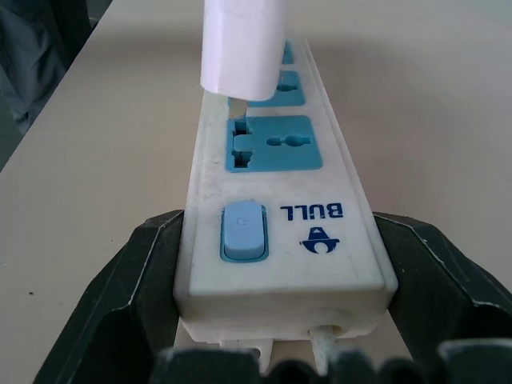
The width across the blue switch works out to 1.2 cm.
